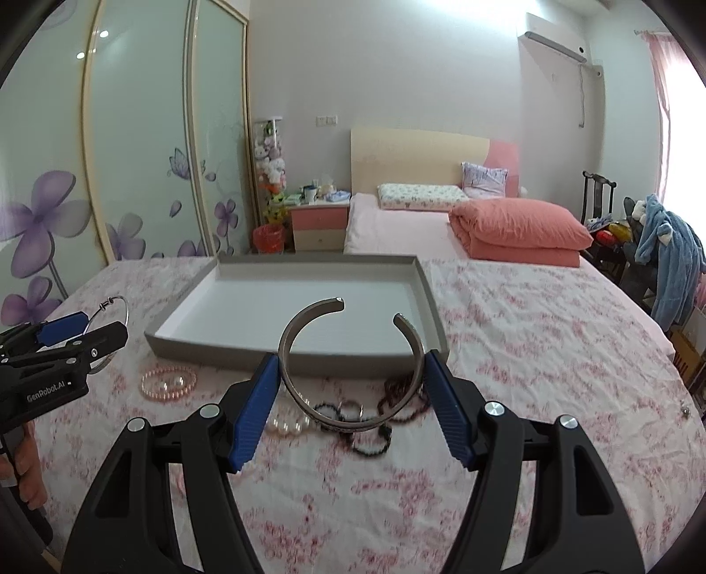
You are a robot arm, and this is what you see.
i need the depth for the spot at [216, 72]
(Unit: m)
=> About 1.33 m from the camera.
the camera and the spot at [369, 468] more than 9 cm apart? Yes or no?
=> yes
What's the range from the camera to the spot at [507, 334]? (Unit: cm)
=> 29 cm from the camera.
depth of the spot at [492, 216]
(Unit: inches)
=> The camera is 44 in from the spot at [492, 216].
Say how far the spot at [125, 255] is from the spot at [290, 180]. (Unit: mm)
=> The distance is about 1636 mm.
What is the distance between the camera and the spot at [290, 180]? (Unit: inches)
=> The depth is 89 in.
